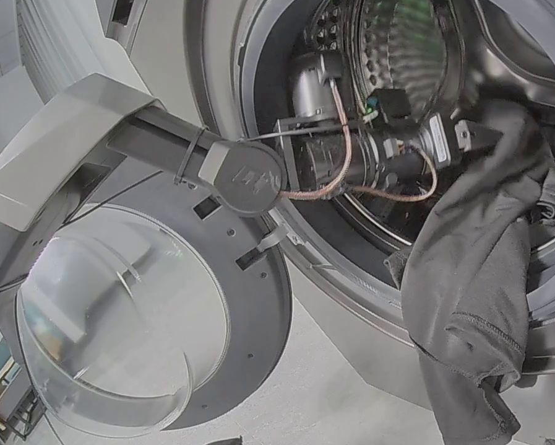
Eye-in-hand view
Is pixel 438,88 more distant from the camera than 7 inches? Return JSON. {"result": true}
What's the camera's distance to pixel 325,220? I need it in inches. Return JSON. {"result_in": 14.9}
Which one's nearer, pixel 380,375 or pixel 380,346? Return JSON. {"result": "pixel 380,346"}
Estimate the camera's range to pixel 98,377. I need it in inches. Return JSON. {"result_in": 17.3}
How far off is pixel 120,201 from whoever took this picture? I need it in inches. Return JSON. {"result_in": 14.7}
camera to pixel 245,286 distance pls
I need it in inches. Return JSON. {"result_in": 15.9}
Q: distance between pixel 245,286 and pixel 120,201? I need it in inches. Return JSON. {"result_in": 6.9}
